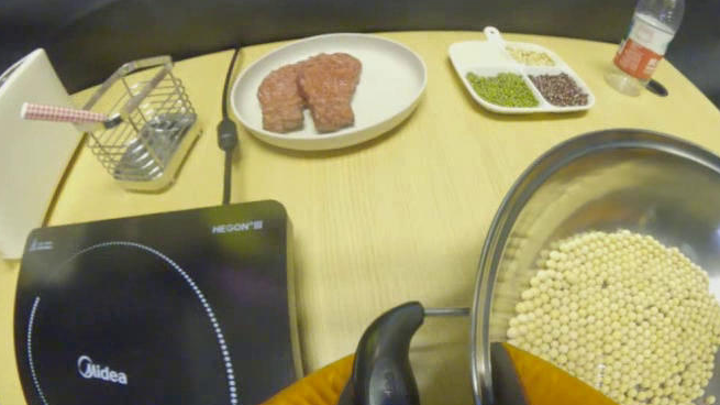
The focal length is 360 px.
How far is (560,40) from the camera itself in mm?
444

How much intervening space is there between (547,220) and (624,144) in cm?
7.7

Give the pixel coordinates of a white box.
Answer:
[4, 154]

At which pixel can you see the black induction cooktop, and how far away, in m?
(153, 314), 0.185 m

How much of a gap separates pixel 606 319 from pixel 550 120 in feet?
0.843

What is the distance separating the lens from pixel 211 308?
0.187 m

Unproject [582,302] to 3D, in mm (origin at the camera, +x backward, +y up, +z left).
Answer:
(-176, -72, -133)

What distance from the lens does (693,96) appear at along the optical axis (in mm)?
355

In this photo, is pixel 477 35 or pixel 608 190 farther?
pixel 477 35

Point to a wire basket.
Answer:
(147, 121)

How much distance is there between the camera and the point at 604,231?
201 mm

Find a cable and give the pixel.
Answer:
(228,127)

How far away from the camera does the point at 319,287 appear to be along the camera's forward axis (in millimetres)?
245

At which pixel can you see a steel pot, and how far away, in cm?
[691,204], 17.2 cm

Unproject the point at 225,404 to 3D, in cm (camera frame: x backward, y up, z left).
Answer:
(-15.0, -12.0, 7.8)

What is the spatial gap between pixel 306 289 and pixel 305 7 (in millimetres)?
420

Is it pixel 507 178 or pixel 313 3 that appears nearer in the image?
pixel 507 178

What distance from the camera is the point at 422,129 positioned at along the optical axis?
0.336 metres

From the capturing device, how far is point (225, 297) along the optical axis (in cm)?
19.1

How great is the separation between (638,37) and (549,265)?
374 mm

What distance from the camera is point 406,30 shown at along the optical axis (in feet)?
1.502

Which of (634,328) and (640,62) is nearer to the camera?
(634,328)
